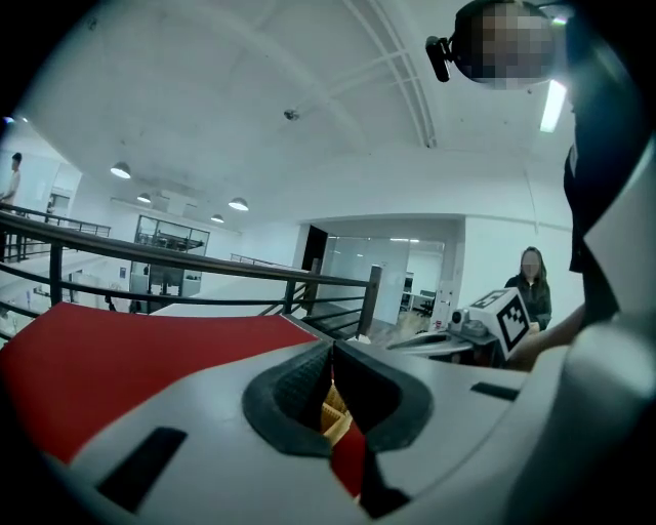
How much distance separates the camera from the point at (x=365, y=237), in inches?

About 190.1 inches from the camera.

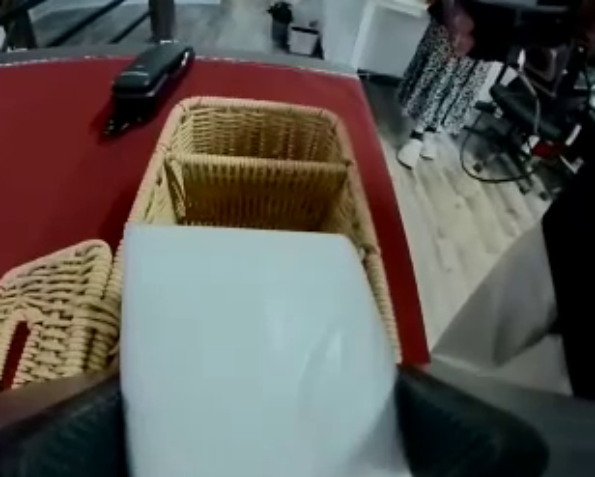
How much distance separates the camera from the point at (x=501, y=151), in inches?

About 70.3 inches from the camera.

